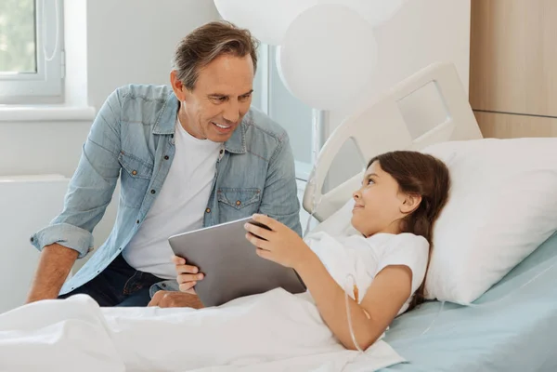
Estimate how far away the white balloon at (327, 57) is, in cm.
270.4
